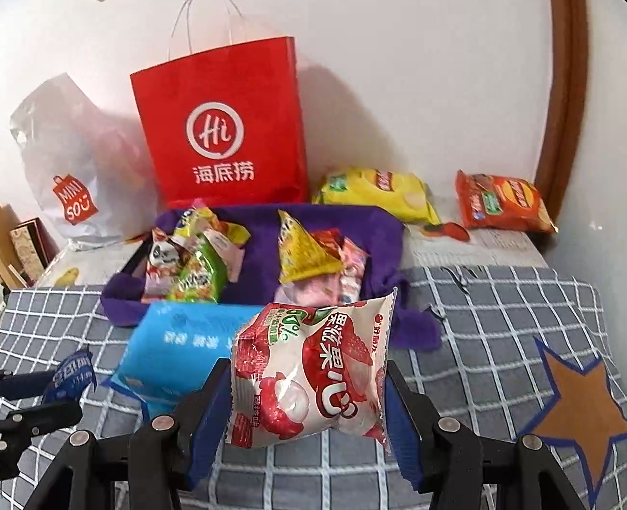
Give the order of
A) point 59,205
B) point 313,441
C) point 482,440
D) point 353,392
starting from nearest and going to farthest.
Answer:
point 482,440 < point 353,392 < point 313,441 < point 59,205

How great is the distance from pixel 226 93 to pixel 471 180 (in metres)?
0.405

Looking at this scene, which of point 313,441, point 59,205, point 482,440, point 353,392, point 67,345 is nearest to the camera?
point 482,440

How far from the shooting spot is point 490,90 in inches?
15.67

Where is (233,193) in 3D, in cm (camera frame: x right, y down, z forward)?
(-11.8, -9.2, 42.7)

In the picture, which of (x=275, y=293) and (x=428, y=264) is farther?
(x=428, y=264)

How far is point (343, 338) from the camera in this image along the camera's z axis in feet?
0.348

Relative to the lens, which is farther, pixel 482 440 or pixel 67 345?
pixel 67 345

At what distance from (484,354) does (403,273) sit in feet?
0.444

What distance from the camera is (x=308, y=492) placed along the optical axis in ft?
0.543

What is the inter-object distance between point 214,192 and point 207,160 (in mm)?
53

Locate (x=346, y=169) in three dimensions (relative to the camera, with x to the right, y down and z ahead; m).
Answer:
(0.054, -0.143, 0.479)

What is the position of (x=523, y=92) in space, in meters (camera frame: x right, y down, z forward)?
(0.379, -0.310, 0.384)

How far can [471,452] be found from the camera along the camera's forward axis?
0.056 m

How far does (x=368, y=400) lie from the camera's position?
0.095 m

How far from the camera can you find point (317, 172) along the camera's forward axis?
20.44 inches

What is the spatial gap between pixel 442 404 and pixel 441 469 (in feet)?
0.626

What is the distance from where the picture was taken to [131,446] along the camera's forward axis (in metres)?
0.055

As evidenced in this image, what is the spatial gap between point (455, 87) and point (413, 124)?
0.350 feet

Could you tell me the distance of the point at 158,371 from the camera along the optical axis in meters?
0.193

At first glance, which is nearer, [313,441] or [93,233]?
[313,441]

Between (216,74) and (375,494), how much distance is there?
46.4cm

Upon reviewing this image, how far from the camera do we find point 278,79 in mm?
316
